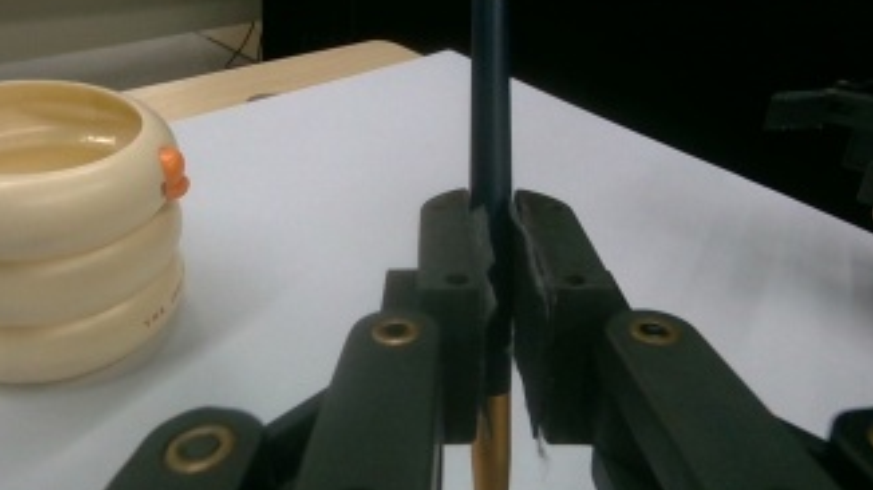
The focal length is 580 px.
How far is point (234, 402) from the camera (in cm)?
25.1
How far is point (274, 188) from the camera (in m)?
0.392
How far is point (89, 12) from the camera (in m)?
1.453
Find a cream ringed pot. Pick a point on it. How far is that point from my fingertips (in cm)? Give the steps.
Where the fingertips would meet: pixel (486, 242), depth ≈ 11.4 cm
Cream ringed pot: pixel (28, 183), depth ≈ 19.6 cm
Ahead = object depth - fingertip depth = 19.6 - 11.4 = 8.2 cm
Right of the fingertips ≈ -14.8 cm
Down from the fingertips ≈ -1.4 cm
Distance = sqrt(ahead^2 + right^2 + down^2) = sqrt(8.2^2 + (-14.8)^2 + (-1.4)^2) = 17.0 cm
